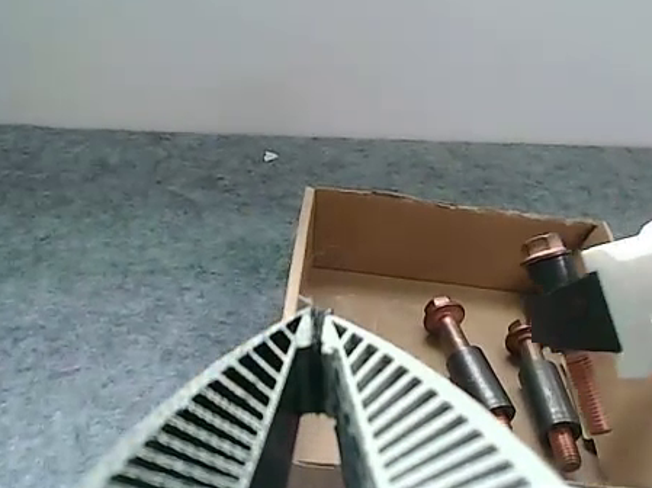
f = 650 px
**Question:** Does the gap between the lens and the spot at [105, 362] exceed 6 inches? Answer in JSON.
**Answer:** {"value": true}

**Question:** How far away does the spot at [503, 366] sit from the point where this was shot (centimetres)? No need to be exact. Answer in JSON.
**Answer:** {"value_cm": 31}

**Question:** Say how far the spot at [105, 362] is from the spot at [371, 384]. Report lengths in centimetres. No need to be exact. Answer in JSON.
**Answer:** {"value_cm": 21}

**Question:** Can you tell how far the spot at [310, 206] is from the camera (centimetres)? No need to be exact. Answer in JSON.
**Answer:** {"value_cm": 31}

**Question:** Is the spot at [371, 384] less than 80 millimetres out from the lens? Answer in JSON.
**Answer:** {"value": false}

